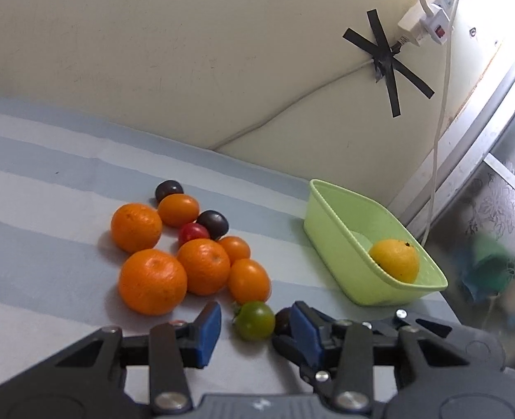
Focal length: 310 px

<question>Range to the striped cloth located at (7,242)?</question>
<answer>Maybe 14.9 cm.</answer>
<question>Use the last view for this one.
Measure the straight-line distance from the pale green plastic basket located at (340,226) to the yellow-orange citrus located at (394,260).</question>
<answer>It comes to 8.1 cm.</answer>
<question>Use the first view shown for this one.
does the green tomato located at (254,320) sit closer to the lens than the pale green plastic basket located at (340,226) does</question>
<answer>Yes</answer>
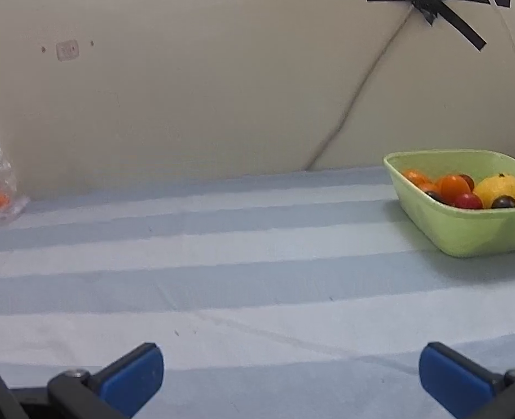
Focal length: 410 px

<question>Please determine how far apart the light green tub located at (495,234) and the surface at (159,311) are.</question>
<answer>They're about 29.0 cm apart.</answer>
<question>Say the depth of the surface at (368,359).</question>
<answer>I'd estimate 24.3 cm.</answer>
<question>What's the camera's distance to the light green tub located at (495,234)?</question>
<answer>31.3 cm, roughly.</answer>
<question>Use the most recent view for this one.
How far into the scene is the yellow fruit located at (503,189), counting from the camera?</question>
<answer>It's roughly 33.2 cm from the lens.</answer>
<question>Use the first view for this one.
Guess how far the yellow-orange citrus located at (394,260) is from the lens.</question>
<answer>Its depth is about 30.8 cm.</answer>
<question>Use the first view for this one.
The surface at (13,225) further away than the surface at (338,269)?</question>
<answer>No</answer>
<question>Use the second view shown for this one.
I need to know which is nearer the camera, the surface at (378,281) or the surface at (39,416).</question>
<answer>The surface at (39,416) is closer.</answer>
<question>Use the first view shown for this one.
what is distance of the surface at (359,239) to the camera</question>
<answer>The depth is 42.1 cm.</answer>
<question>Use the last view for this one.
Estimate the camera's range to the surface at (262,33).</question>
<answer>Depth: 51.3 cm.</answer>
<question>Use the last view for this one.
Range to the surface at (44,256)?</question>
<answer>I'd say 40.7 cm.</answer>
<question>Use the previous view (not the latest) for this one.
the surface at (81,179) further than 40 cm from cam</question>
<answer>No</answer>
